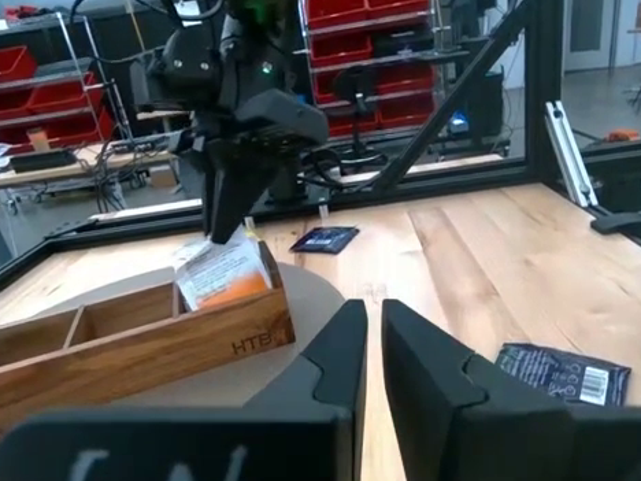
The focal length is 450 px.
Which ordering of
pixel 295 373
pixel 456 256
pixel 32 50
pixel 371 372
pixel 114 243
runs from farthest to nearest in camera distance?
pixel 32 50 > pixel 114 243 > pixel 456 256 > pixel 371 372 > pixel 295 373

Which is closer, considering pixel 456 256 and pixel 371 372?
pixel 371 372

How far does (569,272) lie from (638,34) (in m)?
4.723

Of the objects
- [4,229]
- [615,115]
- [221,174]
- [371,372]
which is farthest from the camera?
[615,115]

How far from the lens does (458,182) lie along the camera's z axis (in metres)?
0.624

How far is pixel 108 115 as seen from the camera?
4.338 meters

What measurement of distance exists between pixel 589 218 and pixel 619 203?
176 mm

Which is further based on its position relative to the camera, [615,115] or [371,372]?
[615,115]

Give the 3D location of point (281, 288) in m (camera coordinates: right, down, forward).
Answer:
(-0.029, 0.036, 0.339)

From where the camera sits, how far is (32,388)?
0.306 m

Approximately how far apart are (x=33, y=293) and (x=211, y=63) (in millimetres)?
396

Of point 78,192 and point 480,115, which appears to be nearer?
point 480,115

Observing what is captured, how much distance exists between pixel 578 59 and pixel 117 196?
4314mm

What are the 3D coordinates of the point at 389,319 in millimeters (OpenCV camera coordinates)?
(14, 16, 91)

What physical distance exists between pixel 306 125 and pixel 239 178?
7.5 cm

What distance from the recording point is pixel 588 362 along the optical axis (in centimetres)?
27.1

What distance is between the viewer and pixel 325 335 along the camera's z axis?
8.3 cm

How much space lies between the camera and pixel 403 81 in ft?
11.990

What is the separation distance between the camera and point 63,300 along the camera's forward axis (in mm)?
504

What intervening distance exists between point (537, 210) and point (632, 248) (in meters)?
0.133

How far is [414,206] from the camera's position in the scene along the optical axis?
605 mm

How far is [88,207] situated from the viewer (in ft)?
11.647

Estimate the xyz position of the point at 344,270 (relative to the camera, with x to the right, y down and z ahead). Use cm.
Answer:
(2.5, 3.1, 46.2)
